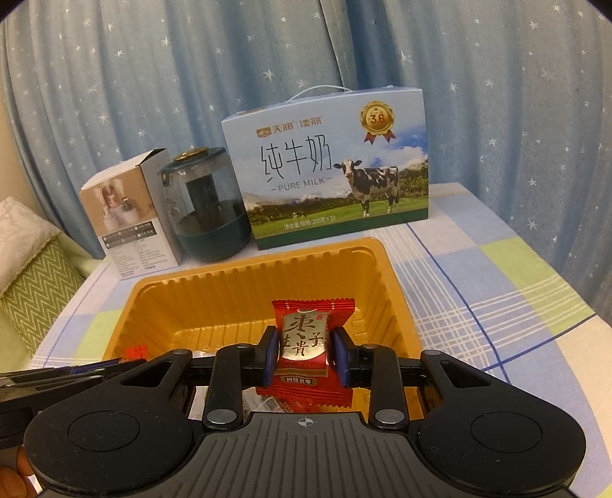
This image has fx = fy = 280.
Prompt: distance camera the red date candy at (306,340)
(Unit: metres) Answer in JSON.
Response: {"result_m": 0.131}

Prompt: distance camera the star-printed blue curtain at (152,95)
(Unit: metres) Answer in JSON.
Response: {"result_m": 0.597}

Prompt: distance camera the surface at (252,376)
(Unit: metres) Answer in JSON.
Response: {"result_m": 0.092}

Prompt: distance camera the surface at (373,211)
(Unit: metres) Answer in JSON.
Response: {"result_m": 0.413}

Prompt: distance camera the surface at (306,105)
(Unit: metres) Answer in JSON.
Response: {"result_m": 0.326}

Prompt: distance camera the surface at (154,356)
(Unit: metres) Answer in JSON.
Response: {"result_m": 0.267}

